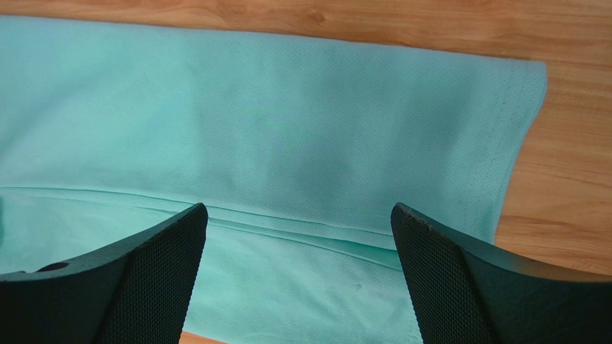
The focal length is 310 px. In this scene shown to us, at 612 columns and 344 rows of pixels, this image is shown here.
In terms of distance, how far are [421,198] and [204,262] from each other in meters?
0.160

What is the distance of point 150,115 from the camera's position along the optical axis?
0.672ft

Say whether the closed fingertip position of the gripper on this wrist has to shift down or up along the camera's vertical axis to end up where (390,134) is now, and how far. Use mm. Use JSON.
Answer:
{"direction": "up", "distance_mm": 38}

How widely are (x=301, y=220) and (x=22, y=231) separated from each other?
0.816ft

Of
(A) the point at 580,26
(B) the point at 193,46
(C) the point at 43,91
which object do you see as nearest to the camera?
(A) the point at 580,26

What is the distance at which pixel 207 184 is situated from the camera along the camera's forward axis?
0.210 metres

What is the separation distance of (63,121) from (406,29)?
0.782 feet

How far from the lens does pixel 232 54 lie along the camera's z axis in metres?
0.182

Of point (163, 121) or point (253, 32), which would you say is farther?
point (163, 121)

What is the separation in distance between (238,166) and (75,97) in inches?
5.02

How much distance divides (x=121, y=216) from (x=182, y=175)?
68 mm

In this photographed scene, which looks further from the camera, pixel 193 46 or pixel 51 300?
pixel 193 46

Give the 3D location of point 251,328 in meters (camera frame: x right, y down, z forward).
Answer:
(-0.039, 0.122, 0.238)

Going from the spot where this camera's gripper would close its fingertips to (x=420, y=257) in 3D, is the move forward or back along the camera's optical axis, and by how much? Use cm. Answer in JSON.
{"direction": "back", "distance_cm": 3.7}

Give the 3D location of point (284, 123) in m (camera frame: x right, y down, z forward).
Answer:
(-0.011, -0.029, 0.187)

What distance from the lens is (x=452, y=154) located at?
0.171 metres

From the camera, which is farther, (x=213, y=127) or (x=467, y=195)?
(x=213, y=127)

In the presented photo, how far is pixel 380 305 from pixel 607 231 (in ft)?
0.437

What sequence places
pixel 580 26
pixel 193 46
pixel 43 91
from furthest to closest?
pixel 43 91
pixel 193 46
pixel 580 26

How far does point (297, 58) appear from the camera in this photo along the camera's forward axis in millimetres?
175

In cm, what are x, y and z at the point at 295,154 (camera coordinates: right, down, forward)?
(-0.4, -1.1, 19.1)

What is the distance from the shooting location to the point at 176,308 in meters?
0.112

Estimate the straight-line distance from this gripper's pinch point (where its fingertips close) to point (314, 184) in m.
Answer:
0.046

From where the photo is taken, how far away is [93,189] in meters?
0.233

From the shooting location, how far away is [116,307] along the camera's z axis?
0.077 metres

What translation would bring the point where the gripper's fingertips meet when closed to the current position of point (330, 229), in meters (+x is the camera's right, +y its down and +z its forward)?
(0.019, 0.020, 0.050)

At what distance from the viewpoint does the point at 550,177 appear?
164 millimetres
